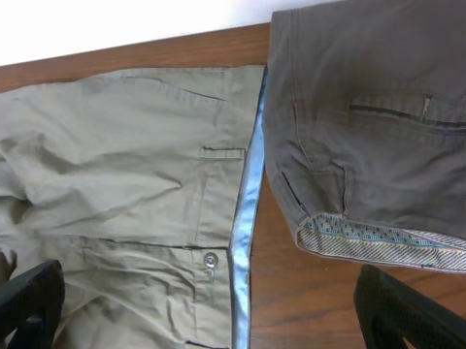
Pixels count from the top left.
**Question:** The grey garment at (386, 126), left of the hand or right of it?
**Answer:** Right

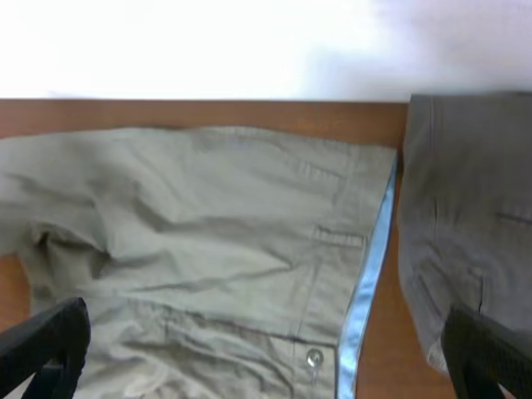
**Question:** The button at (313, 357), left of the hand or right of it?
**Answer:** Right

